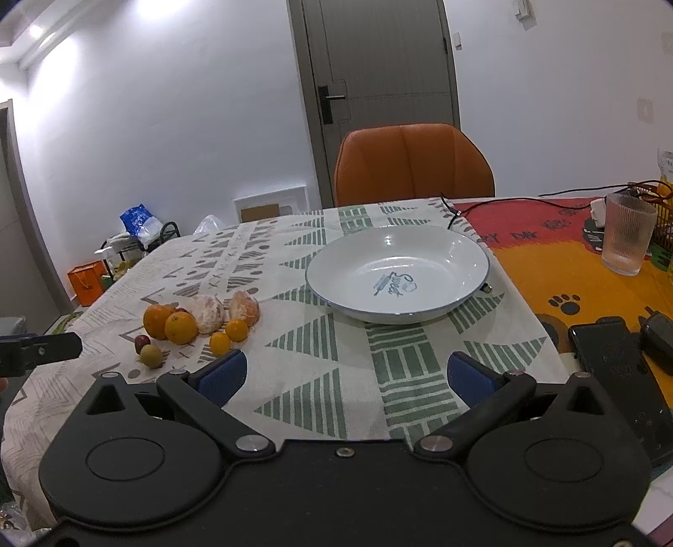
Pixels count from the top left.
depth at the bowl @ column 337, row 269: 39.6 cm
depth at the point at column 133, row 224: 170.8 cm
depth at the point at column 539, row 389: 7.9 cm
